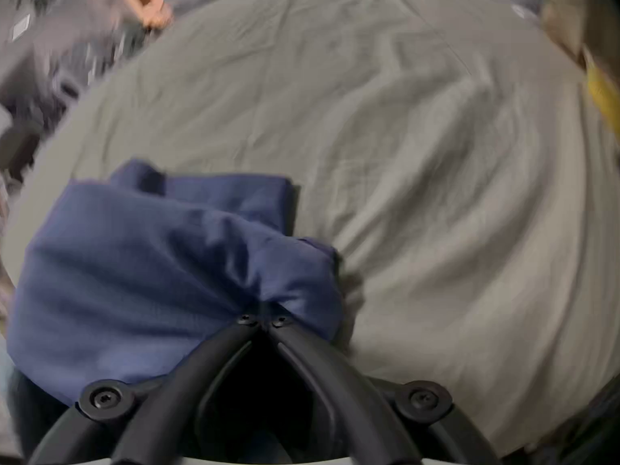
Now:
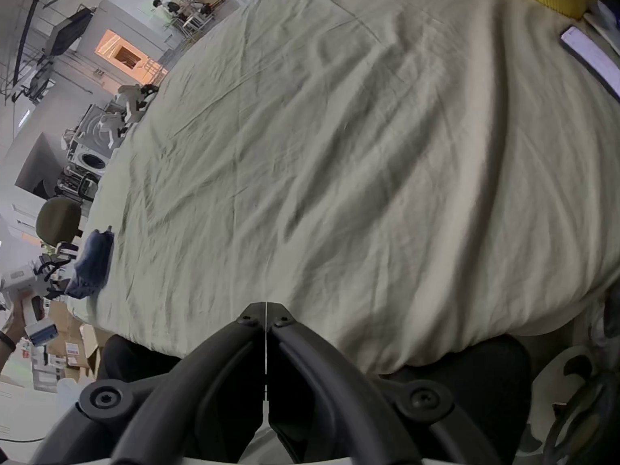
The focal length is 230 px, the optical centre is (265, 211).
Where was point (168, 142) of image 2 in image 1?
[152, 88]
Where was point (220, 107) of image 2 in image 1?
[236, 64]
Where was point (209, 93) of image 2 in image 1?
[225, 45]
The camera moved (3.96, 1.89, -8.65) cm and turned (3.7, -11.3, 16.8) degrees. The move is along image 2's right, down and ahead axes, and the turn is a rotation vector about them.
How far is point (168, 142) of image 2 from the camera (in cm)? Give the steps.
Same point in image 1: (152, 88)
Lens distortion: too large to triangulate
Depth ≈ 43.6 cm
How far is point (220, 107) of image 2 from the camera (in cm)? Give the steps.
Same point in image 1: (236, 64)
Lens distortion: too large to triangulate
Depth ≈ 33.9 cm
